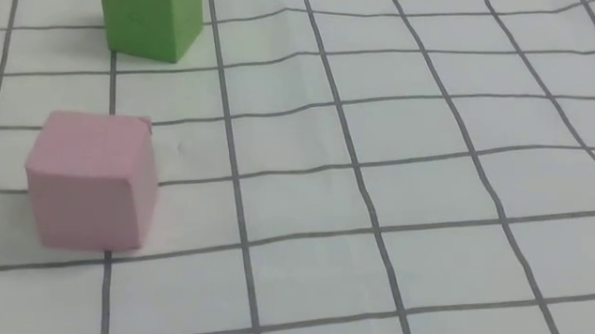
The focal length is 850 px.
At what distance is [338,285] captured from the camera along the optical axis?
0.285m

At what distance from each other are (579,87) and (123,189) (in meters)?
0.209

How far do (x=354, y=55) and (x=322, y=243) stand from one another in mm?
121

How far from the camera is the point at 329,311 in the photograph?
277 mm

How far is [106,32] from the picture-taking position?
38.5cm

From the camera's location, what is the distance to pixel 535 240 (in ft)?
0.996

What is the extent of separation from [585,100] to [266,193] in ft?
0.488

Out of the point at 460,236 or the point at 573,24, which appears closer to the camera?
the point at 460,236

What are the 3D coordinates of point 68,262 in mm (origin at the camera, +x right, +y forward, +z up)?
(-79, 292, -33)

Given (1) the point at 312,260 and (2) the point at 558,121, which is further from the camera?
(2) the point at 558,121

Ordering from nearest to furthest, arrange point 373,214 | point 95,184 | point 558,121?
point 95,184, point 373,214, point 558,121

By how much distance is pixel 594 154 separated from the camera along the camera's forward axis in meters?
0.342

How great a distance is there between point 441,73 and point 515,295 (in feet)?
0.425

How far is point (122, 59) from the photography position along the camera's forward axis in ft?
1.266

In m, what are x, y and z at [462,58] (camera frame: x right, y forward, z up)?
(0.075, 0.391, 0.049)

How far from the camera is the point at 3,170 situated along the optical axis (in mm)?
327

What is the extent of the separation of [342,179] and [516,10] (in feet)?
0.509

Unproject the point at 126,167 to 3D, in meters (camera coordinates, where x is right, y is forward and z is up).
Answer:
(-0.056, 0.279, 0.000)

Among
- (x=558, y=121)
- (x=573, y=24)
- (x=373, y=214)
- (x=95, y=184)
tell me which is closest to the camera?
(x=95, y=184)

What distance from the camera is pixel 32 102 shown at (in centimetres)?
36.0

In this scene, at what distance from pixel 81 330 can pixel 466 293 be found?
127 millimetres

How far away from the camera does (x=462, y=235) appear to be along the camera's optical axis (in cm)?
30.5

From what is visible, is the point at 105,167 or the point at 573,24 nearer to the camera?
the point at 105,167
